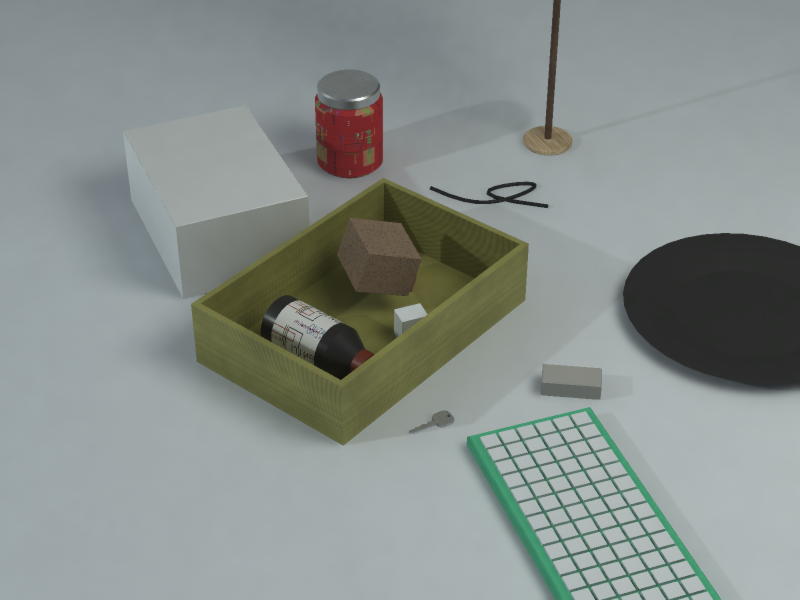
| line length the box located at (212, 195) to the bottle located at (314, 336) (meters) | 0.23 |
| camera depth of the block located at (571, 381) (meters) | 1.57 |
| the key located at (437, 420) z distance from camera (meters) | 1.55 |
| the box located at (212, 195) range from camera (meters) | 1.69 |
| camera distance difference the point at (258, 108) vs the point at (213, 324) (meters) | 0.46 |
| d(the key located at (437, 420), the block located at (571, 381)) (meters) | 0.14 |
